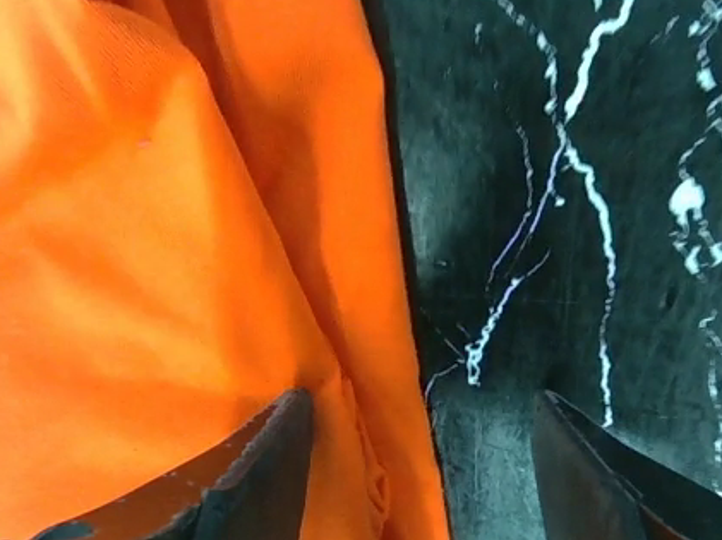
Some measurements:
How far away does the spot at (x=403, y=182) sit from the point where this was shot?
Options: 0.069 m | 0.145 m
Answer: 0.145 m
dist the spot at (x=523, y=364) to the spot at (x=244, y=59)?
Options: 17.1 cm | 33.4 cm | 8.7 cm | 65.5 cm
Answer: 8.7 cm
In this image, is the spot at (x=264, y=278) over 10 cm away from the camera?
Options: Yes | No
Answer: Yes
